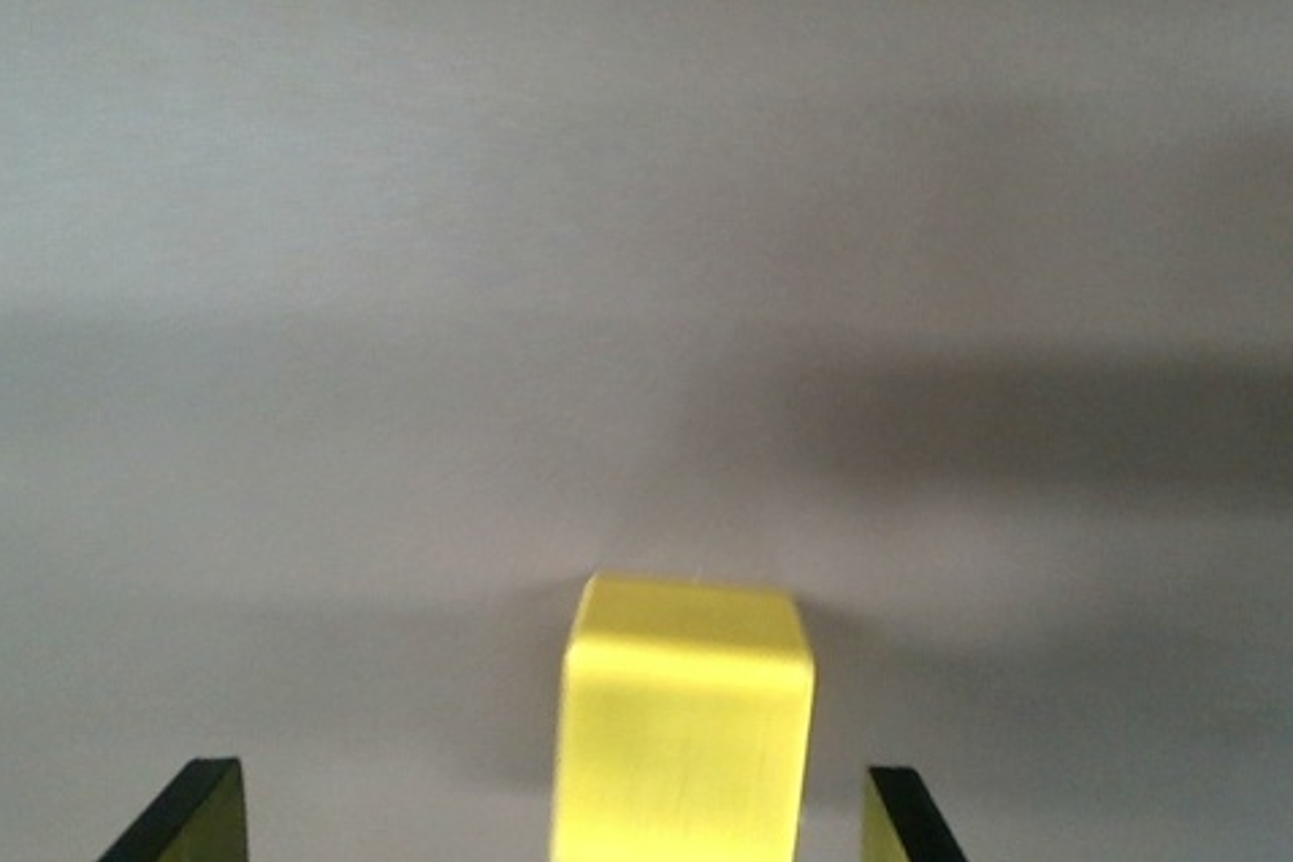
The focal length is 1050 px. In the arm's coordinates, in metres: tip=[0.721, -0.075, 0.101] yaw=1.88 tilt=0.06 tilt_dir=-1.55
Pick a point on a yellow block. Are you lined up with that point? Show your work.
Yellow block: pixel (689, 679)
Spot straight below the gripper: (589, 691)
Offset right in the image ≈ 0.021 m
Offset up in the image ≈ 0.003 m
Image right, in the arm's axes = (cos(yaw), sin(yaw)) = (cos(1.88), sin(1.88)) = (-0.304, 0.953)
Image up, in the arm's axes = (-sin(yaw), cos(yaw)) = (-0.953, -0.304)
Move = offset right * image right + offset up * image up = 0.021 * (-0.304, 0.953) + 0.003 * (-0.953, -0.304) = (-0.009, 0.019) m
Goal = tip + move = (0.721, -0.075) + (-0.009, 0.019) = (0.712, -0.056) m
Distance to move = sqrt((-0.009)^2 + 0.019^2) = 0.021 m
Lined up (within 0.02 m)? 0.021 >= 0.02, so no
